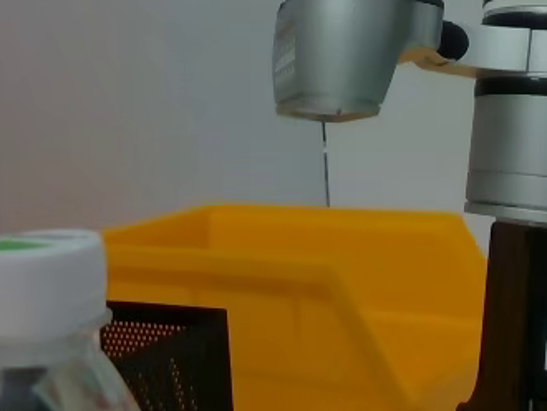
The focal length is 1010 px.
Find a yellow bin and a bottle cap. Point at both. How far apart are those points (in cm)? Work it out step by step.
Yellow bin: at (353, 305), depth ≈ 45.7 cm
Bottle cap: at (25, 287), depth ≈ 20.7 cm
Gap in the image plane ≈ 9.7 cm
Depth gap = 45.7 − 20.7 = 25.0 cm
Total distance = √(gap in the image plane² + depth gap²) = √(9.7² + 25.0²) = 26.8 cm
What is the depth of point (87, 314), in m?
0.215
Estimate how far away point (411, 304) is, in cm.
58.8
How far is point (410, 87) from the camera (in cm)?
89.5
